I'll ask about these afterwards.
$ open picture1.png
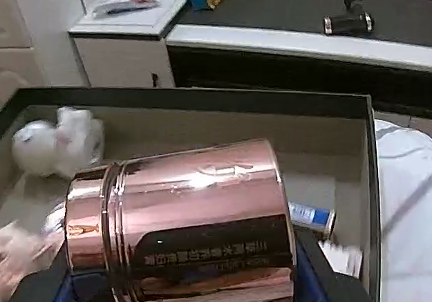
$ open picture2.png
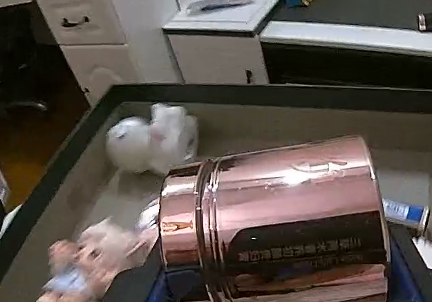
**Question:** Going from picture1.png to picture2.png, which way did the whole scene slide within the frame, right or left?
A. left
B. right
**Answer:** B

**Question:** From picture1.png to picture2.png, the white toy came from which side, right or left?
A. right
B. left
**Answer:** B

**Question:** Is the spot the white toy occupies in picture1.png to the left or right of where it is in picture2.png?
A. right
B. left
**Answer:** B

